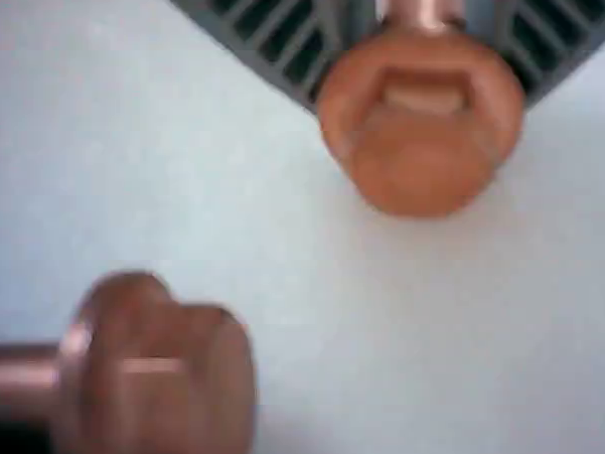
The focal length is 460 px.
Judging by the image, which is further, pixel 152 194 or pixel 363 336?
pixel 363 336

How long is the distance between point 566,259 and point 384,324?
0.057m

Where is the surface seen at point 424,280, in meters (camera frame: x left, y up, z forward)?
(-0.036, -0.016, 0.138)

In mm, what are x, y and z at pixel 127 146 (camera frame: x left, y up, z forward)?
(41, 19, 106)

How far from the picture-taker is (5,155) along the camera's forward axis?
107 mm

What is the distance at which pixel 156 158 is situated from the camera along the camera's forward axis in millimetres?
107

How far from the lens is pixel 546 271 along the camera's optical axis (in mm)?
136

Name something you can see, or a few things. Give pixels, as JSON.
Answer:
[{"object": "bolt", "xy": [421, 127]}]

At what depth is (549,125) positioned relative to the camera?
0.332 ft

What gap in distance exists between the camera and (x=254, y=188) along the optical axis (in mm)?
111

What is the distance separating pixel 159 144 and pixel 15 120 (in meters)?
0.033

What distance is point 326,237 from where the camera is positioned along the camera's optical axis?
12.3cm

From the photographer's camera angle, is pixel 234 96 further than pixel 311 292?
No

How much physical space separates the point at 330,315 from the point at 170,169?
72 mm

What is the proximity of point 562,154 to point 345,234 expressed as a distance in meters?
0.054

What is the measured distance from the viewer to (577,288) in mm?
143

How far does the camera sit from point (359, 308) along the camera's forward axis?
0.148 metres
